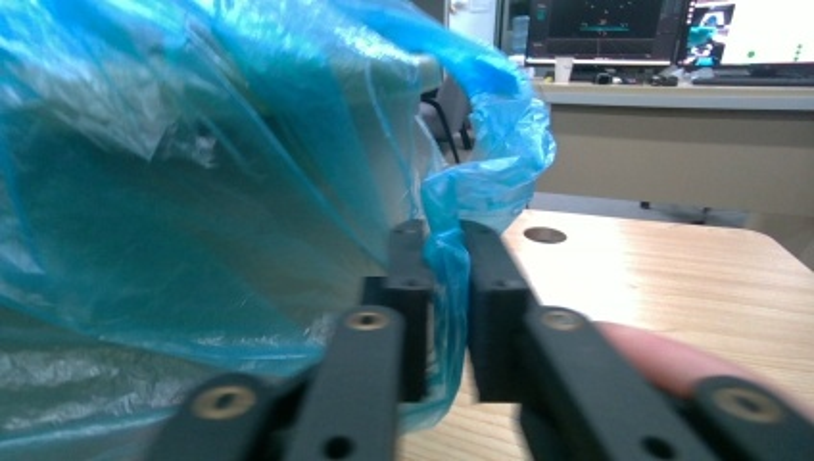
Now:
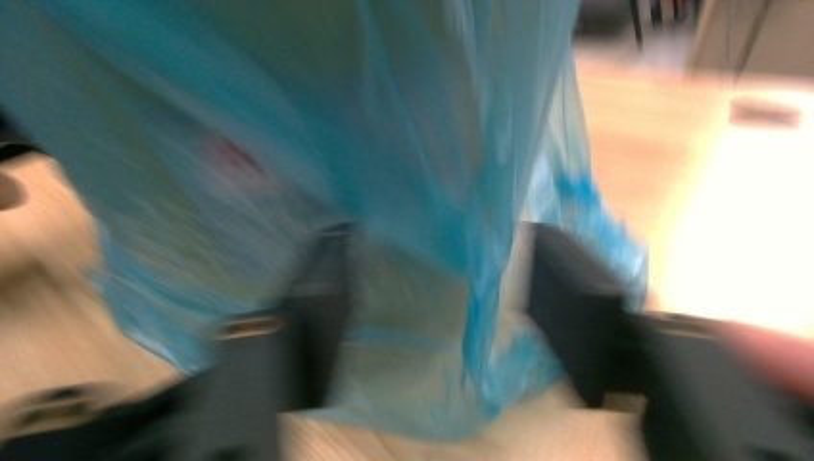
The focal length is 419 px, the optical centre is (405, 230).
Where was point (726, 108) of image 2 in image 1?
[522, 228]
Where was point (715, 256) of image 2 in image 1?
hidden
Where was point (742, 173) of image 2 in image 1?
[539, 278]
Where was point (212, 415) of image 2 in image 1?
on the gripper
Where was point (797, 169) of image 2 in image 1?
[569, 272]
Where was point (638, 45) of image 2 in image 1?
[456, 160]
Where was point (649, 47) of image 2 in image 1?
[464, 161]
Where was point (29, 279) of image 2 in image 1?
out of view
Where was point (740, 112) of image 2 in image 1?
[530, 230]
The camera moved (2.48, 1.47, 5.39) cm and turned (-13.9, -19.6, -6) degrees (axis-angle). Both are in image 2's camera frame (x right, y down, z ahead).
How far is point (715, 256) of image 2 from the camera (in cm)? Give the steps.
Match in image 1: hidden, so can't triangulate
Depth by eye ~ 22.0 cm
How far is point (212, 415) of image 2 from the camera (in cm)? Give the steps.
Match in image 1: it moves with the camera, so can't triangulate
Depth by eye ~ 5.2 cm
